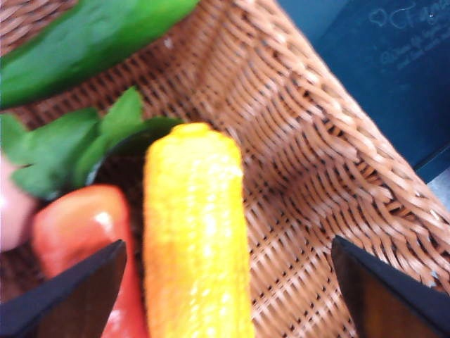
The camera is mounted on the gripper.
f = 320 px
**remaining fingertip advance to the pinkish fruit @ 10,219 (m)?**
0.017m forward.

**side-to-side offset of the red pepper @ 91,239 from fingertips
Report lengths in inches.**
I'd say 2.3in left.

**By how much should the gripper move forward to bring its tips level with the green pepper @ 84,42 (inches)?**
The green pepper @ 84,42 is 2.2in ahead.

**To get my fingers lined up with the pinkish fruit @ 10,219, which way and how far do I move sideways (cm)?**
Probably 9.6cm left.

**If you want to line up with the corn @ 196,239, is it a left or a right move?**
Going by the photo, left.

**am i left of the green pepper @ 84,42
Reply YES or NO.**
NO

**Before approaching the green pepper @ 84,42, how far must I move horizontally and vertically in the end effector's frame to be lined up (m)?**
Move 0.069m left and 0.074m up.

